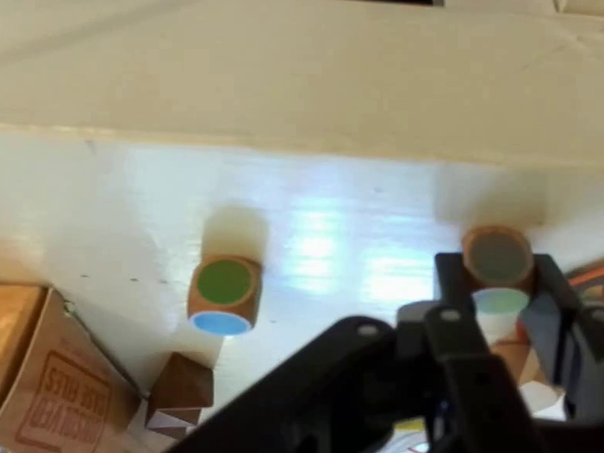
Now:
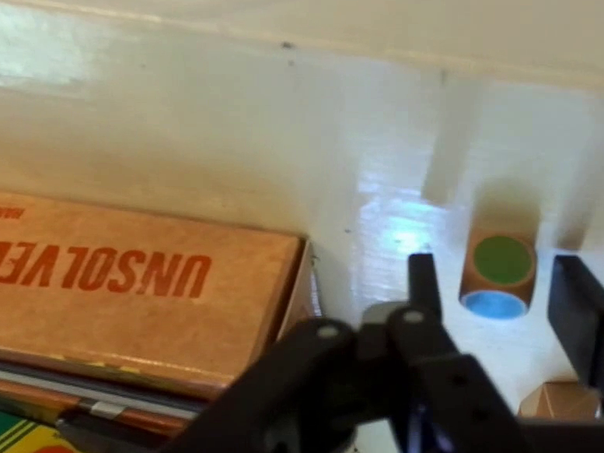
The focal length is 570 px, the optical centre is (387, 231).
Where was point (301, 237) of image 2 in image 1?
[43, 286]
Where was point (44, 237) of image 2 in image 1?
out of view
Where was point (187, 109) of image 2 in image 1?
out of view
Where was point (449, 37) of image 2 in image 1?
[89, 110]
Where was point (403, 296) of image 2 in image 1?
[169, 326]
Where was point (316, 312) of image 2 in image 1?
[97, 351]
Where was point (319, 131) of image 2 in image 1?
[8, 195]
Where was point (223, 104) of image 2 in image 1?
out of view
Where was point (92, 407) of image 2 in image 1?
out of view
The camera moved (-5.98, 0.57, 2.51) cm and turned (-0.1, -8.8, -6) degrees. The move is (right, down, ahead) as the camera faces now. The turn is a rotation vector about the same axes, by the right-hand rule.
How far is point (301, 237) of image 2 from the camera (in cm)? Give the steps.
Match in image 1: (43, 286)
Lens distortion: small
Without the rotation = (43, 286) rotated by (0.1, 8.8, 6) degrees = (150, 252)
Shift in x = 150 - 301 = -151 px
Pixels from centre = 150 - 387 = -237 px
Depth = (focal length * move right - pixels from centre * move ahead) / shift = (570 * (-5.98) - (-237) * 2.51) / (-151) = (-3408.6 - (-594.87)) / (-151) = -2813.73 / (-151) = 18.6 cm
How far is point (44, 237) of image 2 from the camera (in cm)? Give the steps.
Match in image 1: out of view, so can't triangulate
Depth by eye: about 18.5 cm
